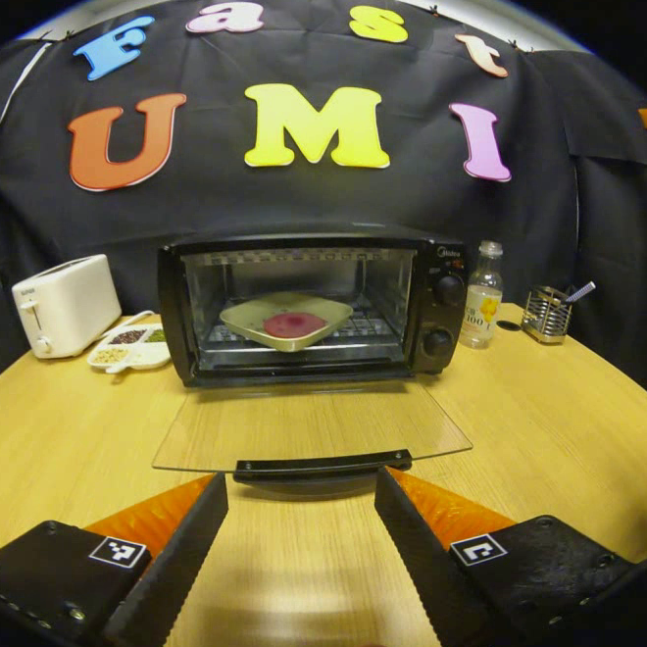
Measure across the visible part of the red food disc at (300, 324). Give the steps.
True size ≈ 7.5 cm
Edges: (263, 324), (325, 324)
Size in the image = 325 - 263 = 62 px
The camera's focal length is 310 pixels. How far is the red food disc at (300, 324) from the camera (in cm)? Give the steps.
Depth = focal length · true size / size in the image = 310 · 7.5 / 62 = 37.5 cm
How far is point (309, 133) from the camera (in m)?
0.531
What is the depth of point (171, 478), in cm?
23.0
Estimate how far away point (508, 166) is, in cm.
53.9
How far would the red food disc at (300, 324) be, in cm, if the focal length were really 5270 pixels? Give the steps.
Depth = focal length · true size / size in the image = 5270 · 7.5 / 62 = 637.5 cm
